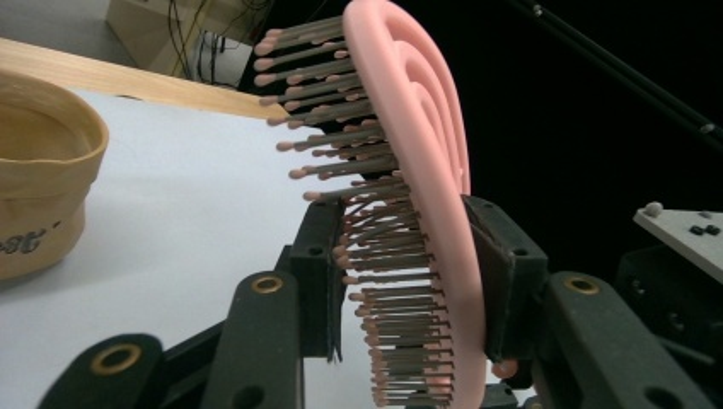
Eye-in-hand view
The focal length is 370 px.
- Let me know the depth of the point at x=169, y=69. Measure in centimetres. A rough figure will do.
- Estimated at 150cm.
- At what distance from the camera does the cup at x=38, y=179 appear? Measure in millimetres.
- It's roughly 145mm from the lens.
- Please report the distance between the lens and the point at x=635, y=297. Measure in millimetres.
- 161mm or so.
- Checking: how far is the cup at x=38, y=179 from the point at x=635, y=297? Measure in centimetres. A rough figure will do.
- approx 25cm
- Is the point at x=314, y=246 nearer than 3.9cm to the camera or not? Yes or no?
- no
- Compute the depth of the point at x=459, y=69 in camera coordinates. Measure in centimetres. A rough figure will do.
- Somewhere near 114cm.
